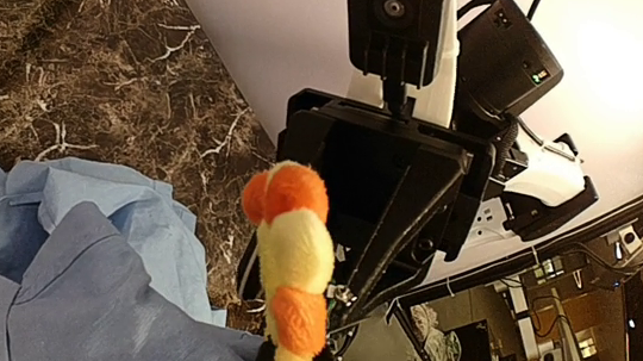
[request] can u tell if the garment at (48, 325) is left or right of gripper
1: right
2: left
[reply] 2
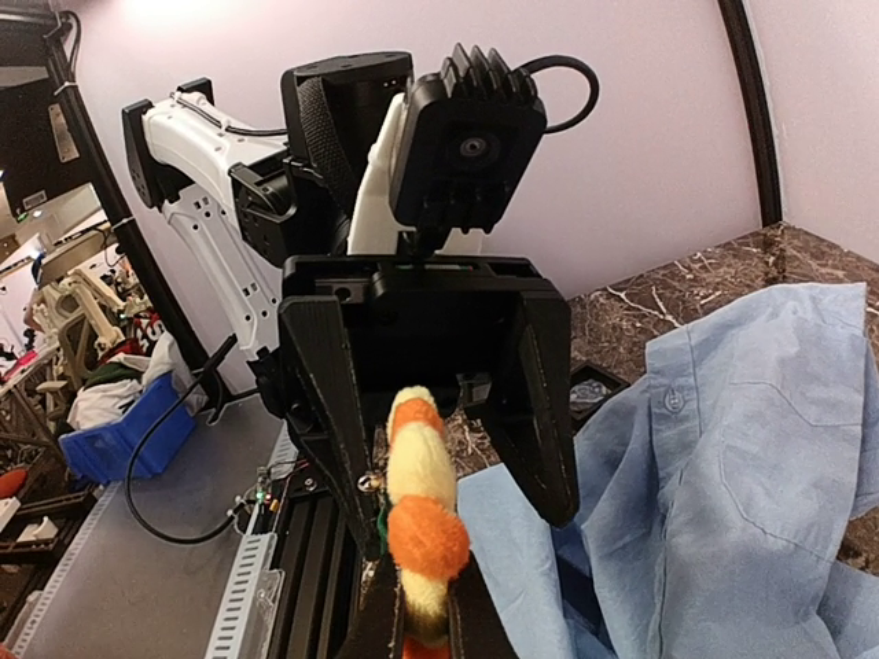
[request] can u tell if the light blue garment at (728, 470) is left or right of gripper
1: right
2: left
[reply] 1
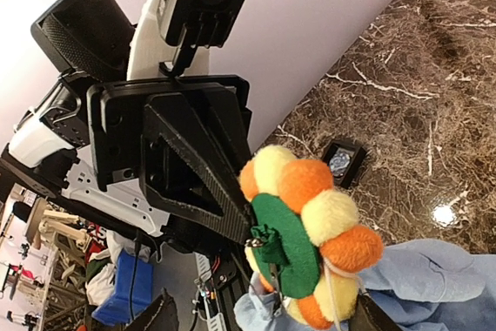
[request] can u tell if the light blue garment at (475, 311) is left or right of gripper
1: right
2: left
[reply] 1
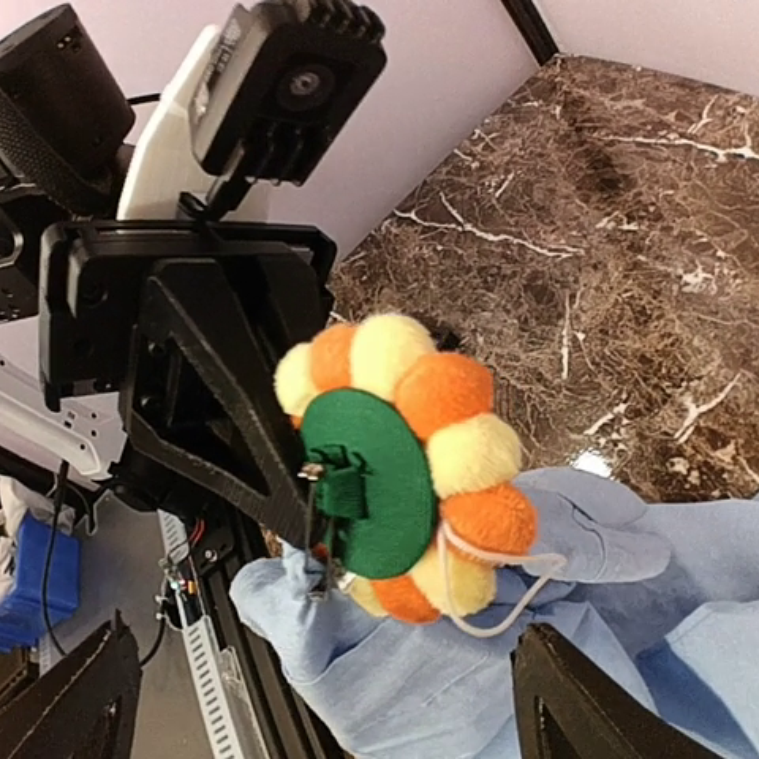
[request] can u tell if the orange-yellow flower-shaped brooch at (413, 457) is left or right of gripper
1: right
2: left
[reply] 1
